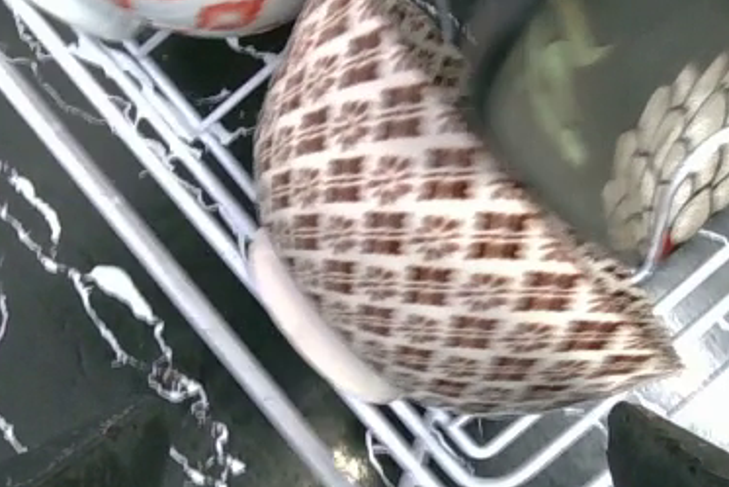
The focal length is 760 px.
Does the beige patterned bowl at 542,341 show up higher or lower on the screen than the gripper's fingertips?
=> higher
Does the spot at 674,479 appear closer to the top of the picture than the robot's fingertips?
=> no
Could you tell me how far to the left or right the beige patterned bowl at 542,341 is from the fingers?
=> 1.1 in right
